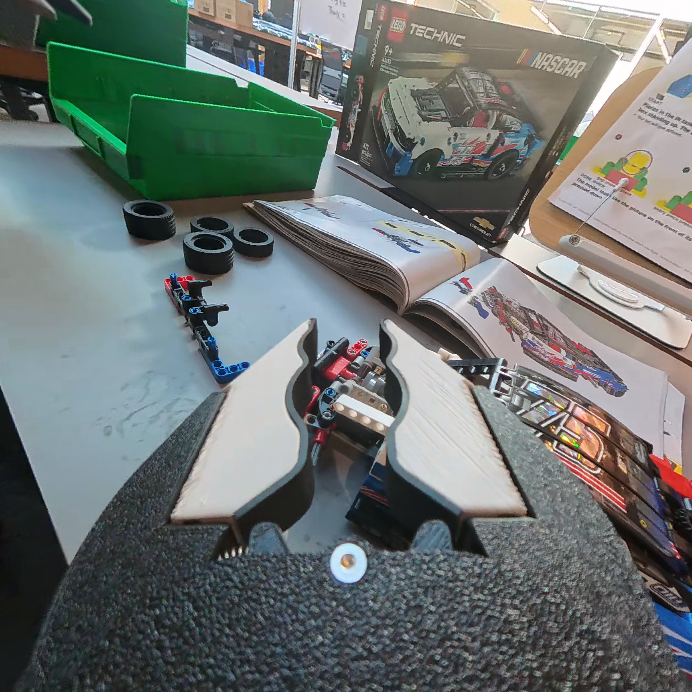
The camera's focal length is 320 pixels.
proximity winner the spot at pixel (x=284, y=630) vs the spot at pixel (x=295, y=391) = spot at pixel (x=284, y=630)
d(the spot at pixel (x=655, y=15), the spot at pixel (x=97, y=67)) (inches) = 300.4
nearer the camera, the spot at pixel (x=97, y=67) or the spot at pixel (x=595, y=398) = spot at pixel (x=595, y=398)
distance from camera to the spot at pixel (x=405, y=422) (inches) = 3.2
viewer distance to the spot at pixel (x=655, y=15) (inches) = 182.7
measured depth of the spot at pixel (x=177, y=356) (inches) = 8.9
